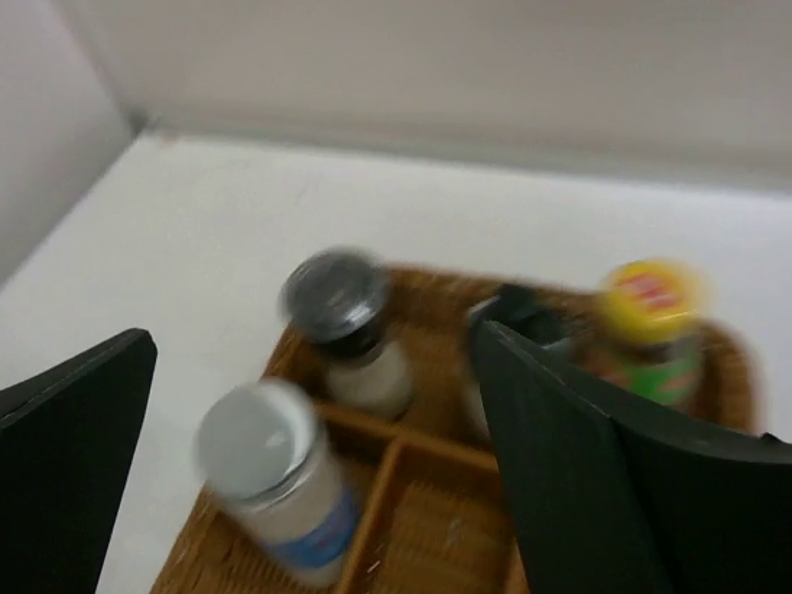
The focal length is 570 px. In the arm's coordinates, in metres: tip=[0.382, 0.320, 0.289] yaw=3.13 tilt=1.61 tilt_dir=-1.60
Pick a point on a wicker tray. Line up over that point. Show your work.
Wicker tray: at (434, 545)
Going straight down, the gripper lands at: (430, 582)
Error right in the picture ≈ 0.005 m
Error up in the picture ≈ 0.021 m
Picture right, in the arm's axes = (cos(yaw), sin(yaw)) = (cos(3.13), sin(3.13)) = (-1.000, 0.012)
Picture up, in the arm's axes = (-sin(yaw), cos(yaw)) = (-0.012, -1.000)
Move = error right * picture right + error up * picture up = 0.005 * (-1.000, 0.012) + 0.021 * (-0.012, -1.000) = (-0.005, -0.021) m
Target = tip + move = (0.382, 0.320) + (-0.005, -0.021) = (0.377, 0.299) m
Length of the move = sqrt((-0.005)^2 + (-0.021)^2) = 0.022 m
Lined up before moving (within 0.02 m)? 0.022 >= 0.02, so no
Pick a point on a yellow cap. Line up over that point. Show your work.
Yellow cap: at (649, 299)
Going straight down, the gripper lands at: (430, 582)
Error right in the picture ≈ 0.119 m
Error up in the picture ≈ 0.060 m
Picture right, in the arm's axes = (cos(yaw), sin(yaw)) = (cos(3.13), sin(3.13)) = (-1.000, 0.012)
Picture up, in the arm's axes = (-sin(yaw), cos(yaw)) = (-0.012, -1.000)
Move = error right * picture right + error up * picture up = 0.119 * (-1.000, 0.012) + 0.060 * (-0.012, -1.000) = (-0.120, -0.059) m
Target = tip + move = (0.382, 0.320) + (-0.120, -0.059) = (0.262, 0.261) m
Length of the move = sqrt((-0.120)^2 + (-0.059)^2) = 0.134 m
Lined up before moving (within 0.02 m)? 0.134 >= 0.02, so no
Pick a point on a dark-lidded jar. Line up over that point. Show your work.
Dark-lidded jar: at (334, 297)
Going straight down, the gripper lands at: (430, 582)
Error right in the picture ≈ -0.023 m
Error up in the picture ≈ 0.118 m
Picture right, in the arm's axes = (cos(yaw), sin(yaw)) = (cos(3.13), sin(3.13)) = (-1.000, 0.012)
Picture up, in the arm's axes = (-sin(yaw), cos(yaw)) = (-0.012, -1.000)
Move = error right * picture right + error up * picture up = -0.023 * (-1.000, 0.012) + 0.118 * (-0.012, -1.000) = (0.022, -0.118) m
Target = tip + move = (0.382, 0.320) + (0.022, -0.118) = (0.404, 0.202) m
Length of the move = sqrt(0.022^2 + (-0.118)^2) = 0.120 m
Lined up before moving (within 0.02 m)? 0.120 >= 0.02, so no
